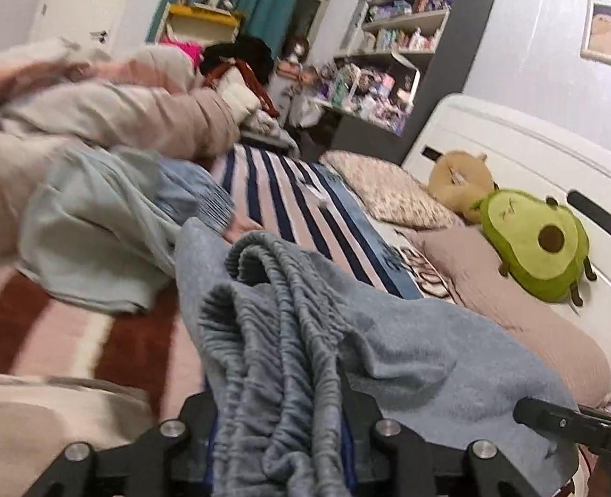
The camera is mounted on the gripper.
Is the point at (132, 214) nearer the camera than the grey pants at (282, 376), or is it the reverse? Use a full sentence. Between the point at (132, 214) and the grey pants at (282, 376), the one closer to the camera is the grey pants at (282, 376).
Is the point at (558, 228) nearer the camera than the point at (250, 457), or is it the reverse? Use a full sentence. Between the point at (558, 228) and the point at (250, 457), the one closer to the camera is the point at (250, 457).
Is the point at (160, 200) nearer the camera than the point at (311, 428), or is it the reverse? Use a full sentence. Between the point at (160, 200) and the point at (311, 428), the one closer to the camera is the point at (311, 428).
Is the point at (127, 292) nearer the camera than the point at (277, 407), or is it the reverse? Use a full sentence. Between the point at (127, 292) and the point at (277, 407), the one closer to the camera is the point at (277, 407).
